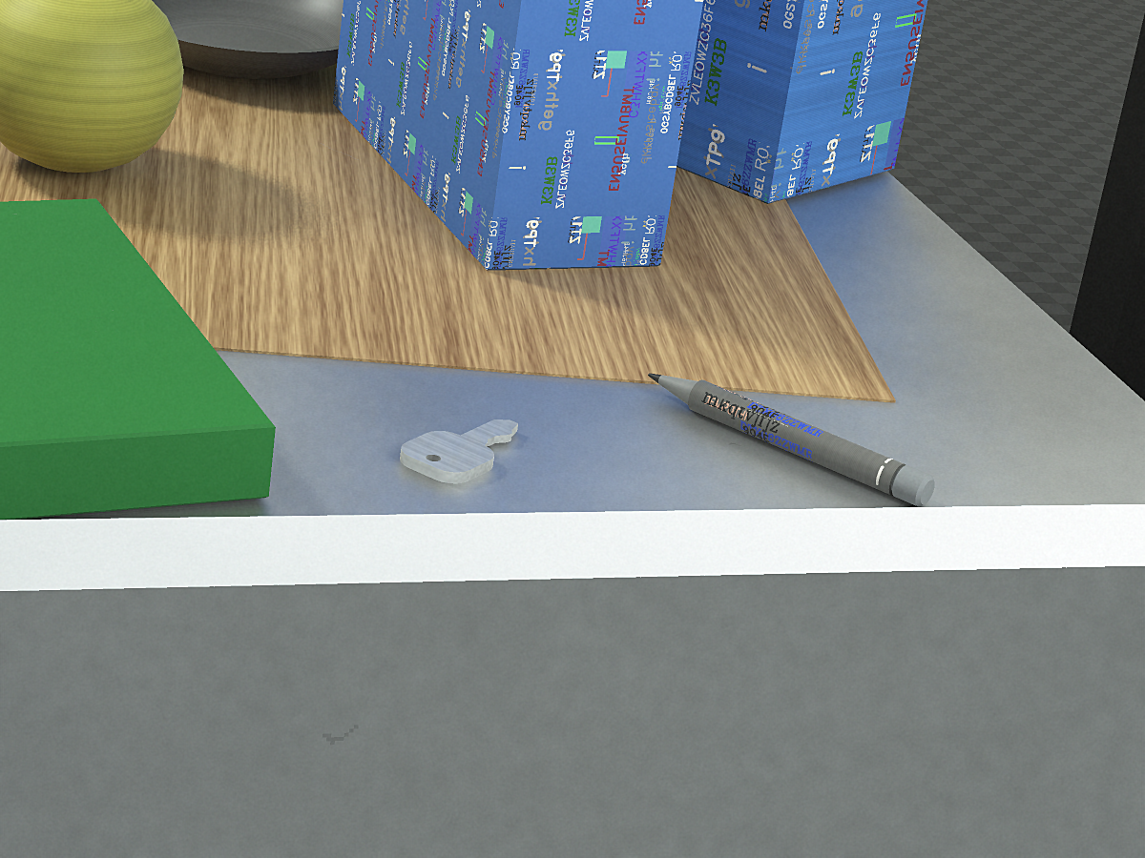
What's the range from the camera to the bowl at (258, 33)? (in inches)

38.1 in

I'd like the distance from the camera to the surface at (1106, 337). (in inches)

87.6 in

The surface at (799, 177) closer than the key at (456, 452)?

No

Along the viewing direction, how far away is the pen at (802, 439)? (in inches)

27.3 in

depth from camera for the surface at (560, 209)
(in inches)

31.1 in

What distance separates the surface at (308, 497) from the camera? (in inches)

25.1 in

